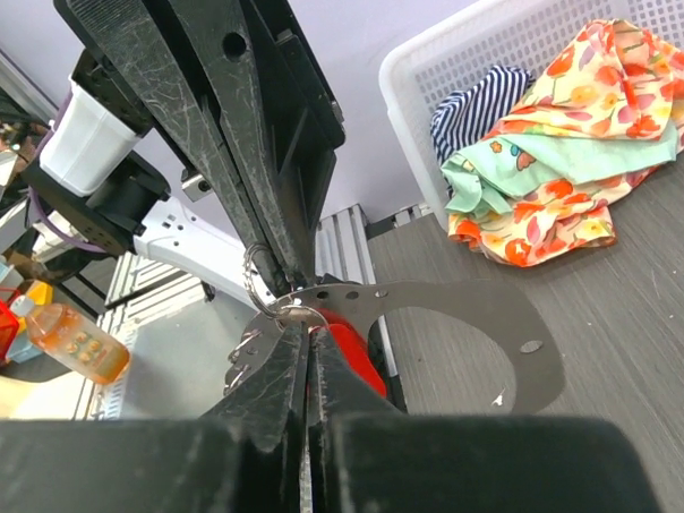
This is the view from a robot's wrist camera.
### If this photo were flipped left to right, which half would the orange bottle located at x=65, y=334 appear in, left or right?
right

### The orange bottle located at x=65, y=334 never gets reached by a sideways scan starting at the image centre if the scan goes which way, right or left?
right

